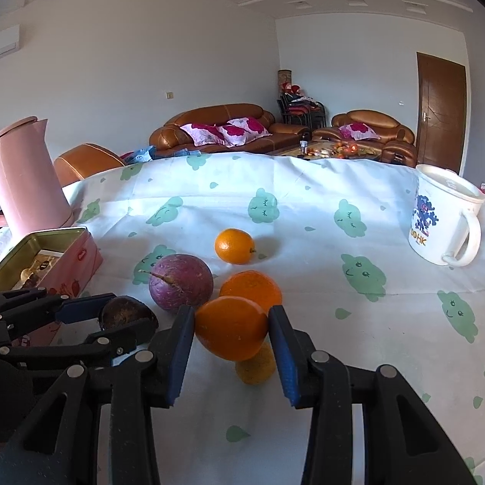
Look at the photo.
To close the gap between the small orange seen at column 230, row 324 and the dark fruit seen at column 121, row 311 by moving only the dark fruit seen at column 121, row 311, which way should the arm slide it in the image, right or left?
Options: left | right
right
Someone faces the lens and wants the dark fruit seen at column 121, row 311. Starting from the small orange seen at column 230, row 324, which way should they reach, their right or left?
Options: left | right
right
